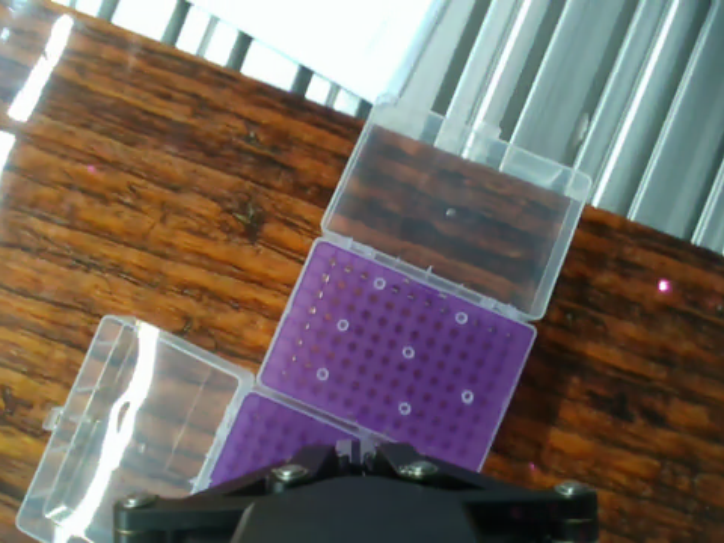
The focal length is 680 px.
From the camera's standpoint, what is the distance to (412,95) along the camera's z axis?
0.390 metres

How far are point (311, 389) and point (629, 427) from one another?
0.606 feet

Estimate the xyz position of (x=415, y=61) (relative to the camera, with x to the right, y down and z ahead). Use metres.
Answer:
(0.031, -0.121, 0.390)

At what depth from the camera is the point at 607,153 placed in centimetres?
39.1

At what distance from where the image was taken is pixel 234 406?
0.352 meters

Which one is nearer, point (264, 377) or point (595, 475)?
point (264, 377)

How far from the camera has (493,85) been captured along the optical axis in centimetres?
39.1

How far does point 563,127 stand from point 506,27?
6.6cm

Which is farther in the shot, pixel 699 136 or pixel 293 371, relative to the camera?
pixel 699 136

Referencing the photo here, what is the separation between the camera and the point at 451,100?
0.391 m

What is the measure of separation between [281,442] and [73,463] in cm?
12.9

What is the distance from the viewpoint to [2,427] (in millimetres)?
392

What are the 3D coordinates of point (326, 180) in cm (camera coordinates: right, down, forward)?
(-2.0, -5.2, 39.0)

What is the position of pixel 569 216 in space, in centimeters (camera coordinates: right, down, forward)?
(11.7, -3.1, 38.4)

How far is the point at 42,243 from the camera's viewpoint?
391 mm

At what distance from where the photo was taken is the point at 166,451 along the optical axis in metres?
0.388

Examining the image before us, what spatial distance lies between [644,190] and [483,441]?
17.3cm

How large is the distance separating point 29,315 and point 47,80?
134 mm

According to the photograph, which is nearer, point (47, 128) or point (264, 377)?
point (264, 377)

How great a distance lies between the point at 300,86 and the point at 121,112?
0.339 ft

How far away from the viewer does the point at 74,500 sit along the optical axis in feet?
1.274
